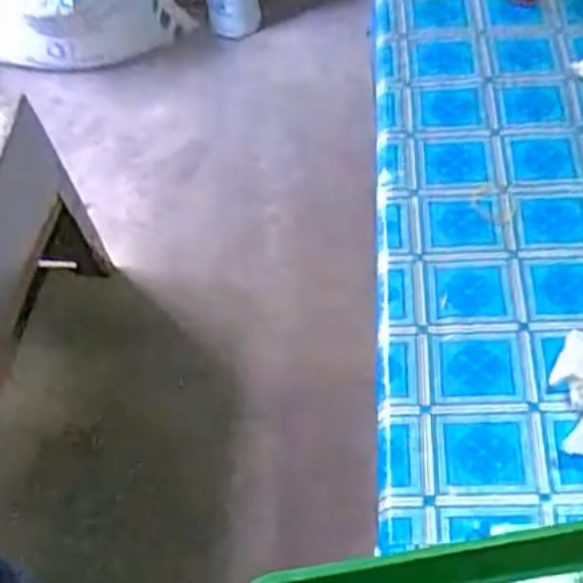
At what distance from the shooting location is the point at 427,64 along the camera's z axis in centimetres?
106.7

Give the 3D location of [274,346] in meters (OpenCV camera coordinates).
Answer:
(-0.034, 0.121, 1.715)

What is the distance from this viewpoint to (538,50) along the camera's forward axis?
1059 mm

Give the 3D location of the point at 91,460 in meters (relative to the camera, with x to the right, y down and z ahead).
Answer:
(-0.441, 0.380, 1.784)

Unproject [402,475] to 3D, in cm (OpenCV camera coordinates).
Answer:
(9.9, 16.5, 69.9)

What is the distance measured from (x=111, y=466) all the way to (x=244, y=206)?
0.637 meters

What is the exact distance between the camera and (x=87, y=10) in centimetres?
209.3

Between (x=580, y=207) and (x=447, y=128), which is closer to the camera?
(x=580, y=207)

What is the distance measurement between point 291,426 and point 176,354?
300 mm

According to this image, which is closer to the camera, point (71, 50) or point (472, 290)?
point (472, 290)

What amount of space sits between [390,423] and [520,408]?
0.123m

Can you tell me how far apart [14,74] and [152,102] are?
46.2 cm

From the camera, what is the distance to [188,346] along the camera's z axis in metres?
1.774

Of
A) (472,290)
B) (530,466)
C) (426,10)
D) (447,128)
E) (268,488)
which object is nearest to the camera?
(530,466)

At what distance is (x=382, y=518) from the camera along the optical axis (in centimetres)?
68.1

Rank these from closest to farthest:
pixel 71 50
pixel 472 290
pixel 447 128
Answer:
pixel 472 290 < pixel 447 128 < pixel 71 50

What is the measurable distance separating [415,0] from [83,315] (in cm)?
101.9

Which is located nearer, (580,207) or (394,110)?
(580,207)

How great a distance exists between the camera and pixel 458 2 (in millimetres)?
1139

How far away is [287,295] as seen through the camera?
5.644 feet

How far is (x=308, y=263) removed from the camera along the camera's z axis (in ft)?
5.777

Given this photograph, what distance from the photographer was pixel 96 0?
208.9 centimetres

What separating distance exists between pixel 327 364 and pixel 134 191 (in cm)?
64.1
